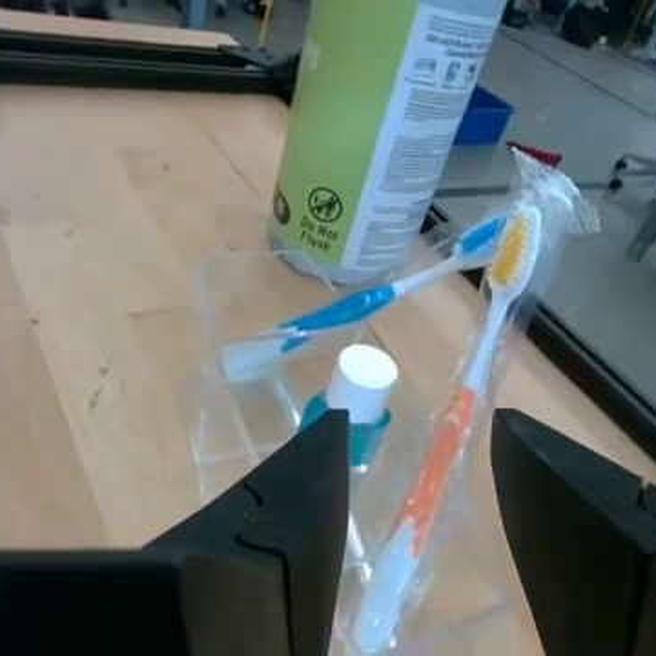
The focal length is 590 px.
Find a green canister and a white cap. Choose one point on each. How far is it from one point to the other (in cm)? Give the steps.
Green canister: pixel (394, 51), depth ~ 30.9 cm
White cap: pixel (363, 381), depth ~ 20.8 cm
Offset across the image ~ 16.6 cm
Depth offset = 30.9 - 20.8 = 10.1 cm
Straight-line distance = sqrt(offset across the image**2 + depth offset**2) = sqrt(16.6**2 + 10.1**2) = 19.4 cm
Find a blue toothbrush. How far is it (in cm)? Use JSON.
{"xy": [248, 356], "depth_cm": 28.0}
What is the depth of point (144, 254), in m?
0.378
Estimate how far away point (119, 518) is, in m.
0.245
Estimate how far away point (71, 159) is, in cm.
43.7
